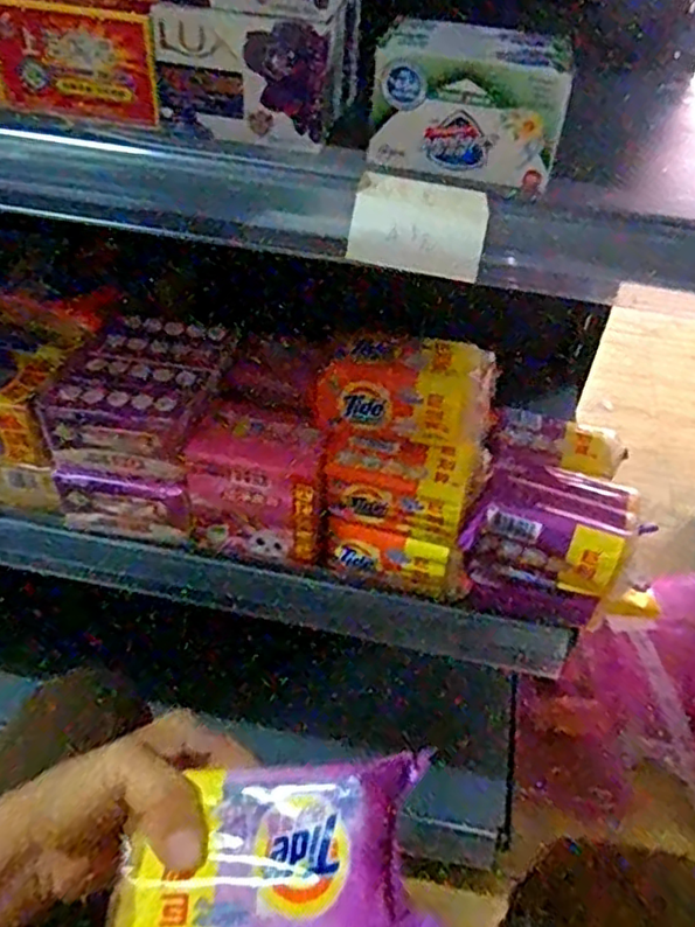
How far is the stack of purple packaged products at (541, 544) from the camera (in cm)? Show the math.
Edges: (465, 524), (627, 567)
True span ≈ 13.3 cm
Apparent span = √((627 - 465)² + (567 - 524)²) = 168 px
Focal length ≈ 720 px
Distance = focal length × true span / apparent span = 720 × 13.3 / 168 = 57.0 cm
